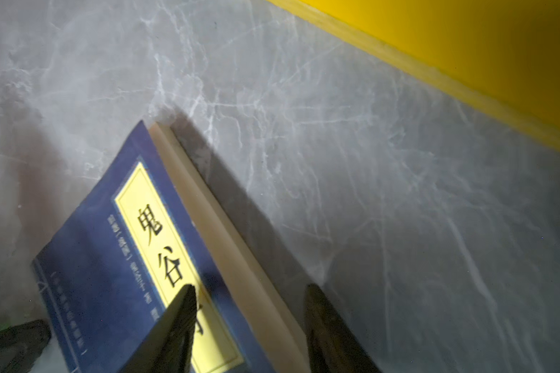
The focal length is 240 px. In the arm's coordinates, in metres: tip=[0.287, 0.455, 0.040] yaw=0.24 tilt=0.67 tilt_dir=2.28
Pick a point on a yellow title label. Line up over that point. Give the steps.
Yellow title label: pixel (215, 357)
Spot straight below the gripper: (247, 295)
Error right in the image ≈ -0.015 m
Error up in the image ≈ -0.025 m
Image right, in the arm's axes = (cos(yaw), sin(yaw)) = (cos(0.24), sin(0.24)) = (0.971, 0.238)
Image up, in the arm's axes = (-sin(yaw), cos(yaw)) = (-0.238, 0.971)
Move = error right * image right + error up * image up = -0.015 * (0.971, 0.238) + (-0.025) * (-0.238, 0.971) = (-0.009, -0.028) m
New position = tip + move = (0.287, 0.455) + (-0.009, -0.028) = (0.278, 0.427) m
Length of the move = sqrt((-0.009)^2 + (-0.028)^2) = 0.029 m
Lined up before moving (within 0.02 m)? 0.029 >= 0.02, so no
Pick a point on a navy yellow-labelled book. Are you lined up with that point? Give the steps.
Navy yellow-labelled book: pixel (149, 236)
Spot straight below the gripper: (247, 295)
Error right in the image ≈ -0.054 m
Error up in the image ≈ 0.018 m
Image right, in the arm's axes = (cos(yaw), sin(yaw)) = (cos(0.24), sin(0.24)) = (0.971, 0.238)
Image up, in the arm's axes = (-sin(yaw), cos(yaw)) = (-0.238, 0.971)
Move = error right * image right + error up * image up = -0.054 * (0.971, 0.238) + 0.018 * (-0.238, 0.971) = (-0.057, 0.005) m
New position = tip + move = (0.287, 0.455) + (-0.057, 0.005) = (0.230, 0.460) m
Length of the move = sqrt((-0.057)^2 + 0.005^2) = 0.057 m
Lined up (within 0.02 m)? 0.057 >= 0.02, so no
